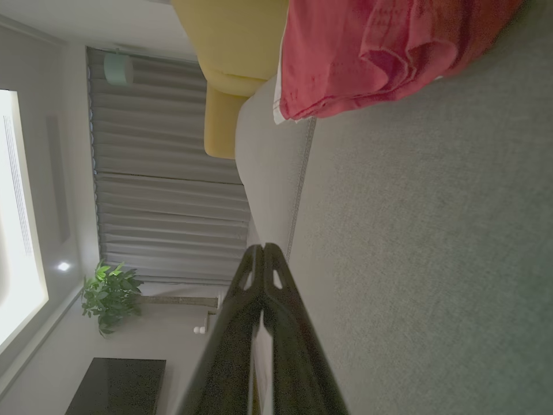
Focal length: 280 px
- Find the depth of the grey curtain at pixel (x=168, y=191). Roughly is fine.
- 3.7 m
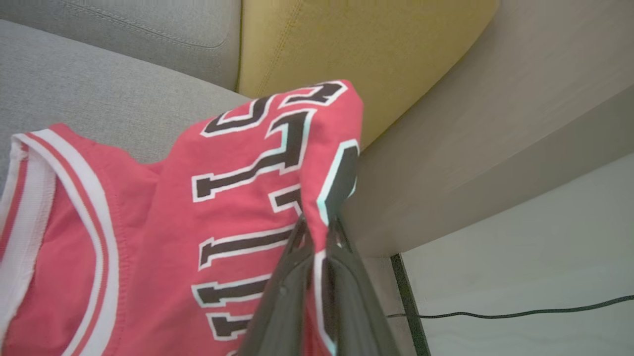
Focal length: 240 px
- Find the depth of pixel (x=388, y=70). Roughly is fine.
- 0.4 m
